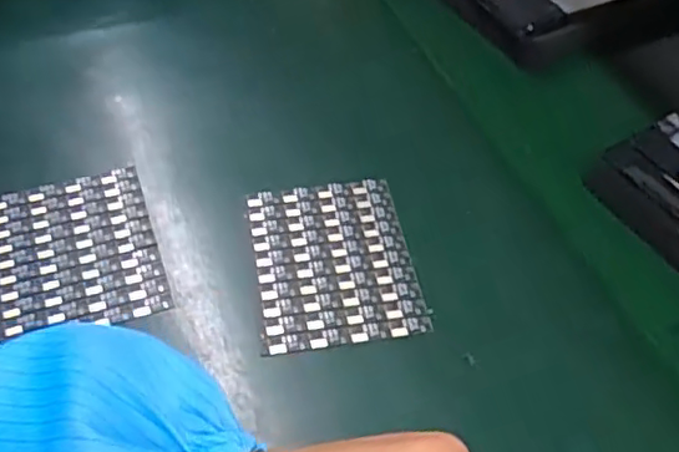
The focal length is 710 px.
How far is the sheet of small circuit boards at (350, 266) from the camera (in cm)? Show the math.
Endpoints: (261, 333), (431, 312)
Real size ≈ 8.9 cm
Apparent size = sqrt((431 - 261)^2 + (333 - 312)^2) = 171 px
Distance from the camera = focal length * real size / apparent size = 710 * 8.9 / 171 = 37.0 cm
